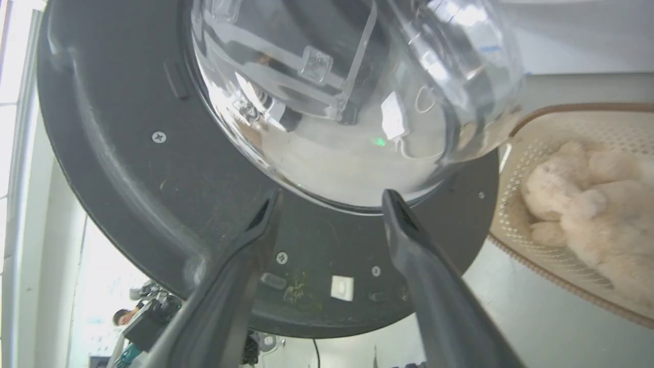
From the camera's viewpoint, is the spot at pixel (551, 295) closer in than the spot at pixel (590, 267)? Reply YES or NO.

NO

Please estimate how far the spot at pixel (602, 286) lies from the spot at pixel (564, 45). In millimetres, please. Roughly is fine. Spell it out.

three hundred eighty-eight millimetres

What's the spatial distance between the spot at pixel (562, 196) and the spot at pixel (590, 267)? In millimetres, please. Roughly is fine. Spell it out.

ninety-nine millimetres

In this picture, how far from the camera is the spot at pixel (544, 318)? In millimetres, please. Roughly is fine. Spell it out.

four hundred twenty-nine millimetres

For this image, determine the depth of the spot at pixel (586, 120). In millimetres, please. Roughly is fine. Spell it out.

three hundred sixty-six millimetres

How far is the spot at pixel (562, 196) from me, looking through this camera? In millimetres, please. Roughly is fine. Spell it out.

three hundred forty-six millimetres

How far from the camera would you say the spot at pixel (564, 45) is? In millimetres, please. Roughly is fine. Spell it out.

four hundred six millimetres

If I'm looking through this camera, how far away is the spot at pixel (602, 286)? In millimetres, please. Roughly is fine. Spell it out.

two hundred seventy-five millimetres

